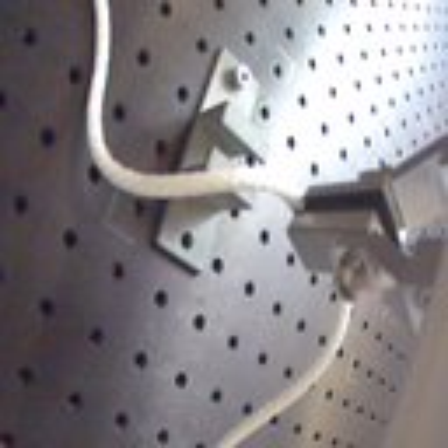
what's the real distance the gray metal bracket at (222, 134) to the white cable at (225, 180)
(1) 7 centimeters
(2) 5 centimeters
(2)
